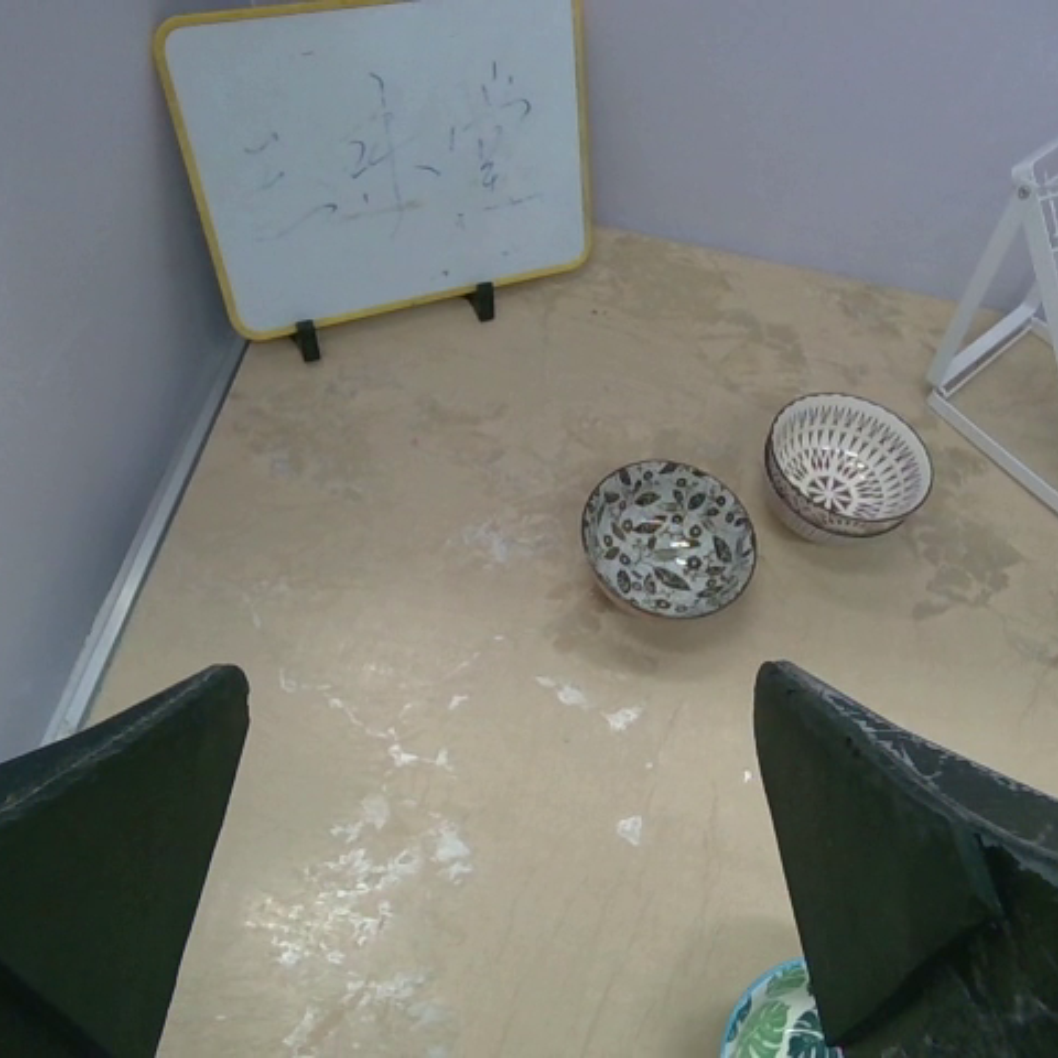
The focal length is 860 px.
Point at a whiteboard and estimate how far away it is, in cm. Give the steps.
Pixel: (386, 153)
Endpoints: (193, 180), (583, 139)
Span in pixels = sqrt((583 - 193)^2 + (180 - 139)^2) = 392 px
Real span ≈ 29.4 cm
Distance from the camera = focal length * real span / span in pixels = 860 * 29.4 / 392 = 64.5 cm
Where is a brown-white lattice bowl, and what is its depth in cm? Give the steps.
Pixel: (847, 463)
Endpoints: (765, 468), (931, 468)
Span in pixels = 931 - 765 = 166 px
Real span ≈ 11.9 cm
Distance from the camera = focal length * real span / span in pixels = 860 * 11.9 / 166 = 61.7 cm
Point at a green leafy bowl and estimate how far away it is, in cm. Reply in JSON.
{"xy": [772, 1023], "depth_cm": 46.9}
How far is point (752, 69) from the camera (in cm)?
64.8
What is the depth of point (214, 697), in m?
0.136
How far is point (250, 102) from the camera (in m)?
0.565
